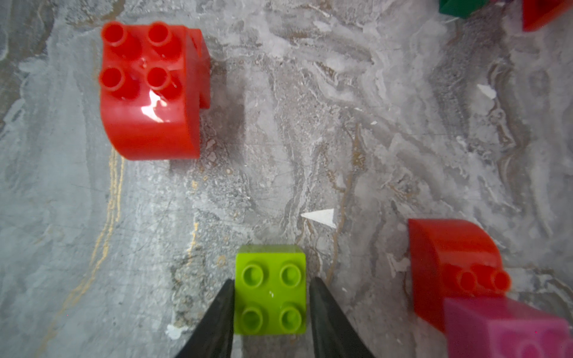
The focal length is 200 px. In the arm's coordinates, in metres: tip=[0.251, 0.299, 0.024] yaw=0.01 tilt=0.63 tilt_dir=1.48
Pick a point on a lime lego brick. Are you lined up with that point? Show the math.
Lime lego brick: at (270, 290)
Spot straight below the gripper: (276, 290)
Error right in the image ~ -0.004 m
Error up in the image ~ 0.002 m
Image right, in the arm's axes = (cos(yaw), sin(yaw)) = (cos(0.01), sin(0.01)) = (1.000, 0.010)
Image up, in the arm's axes = (-sin(yaw), cos(yaw)) = (-0.010, 1.000)
Move = error right * image right + error up * image up = -0.004 * (1.000, 0.010) + 0.002 * (-0.010, 1.000) = (-0.004, 0.002) m
Goal = tip + move = (0.251, 0.299) + (-0.004, 0.002) = (0.247, 0.301) m
Distance to move = sqrt((-0.004)**2 + 0.002**2) = 0.004 m
Lined up (within 0.02 m)? 0.004 < 0.02, so yes
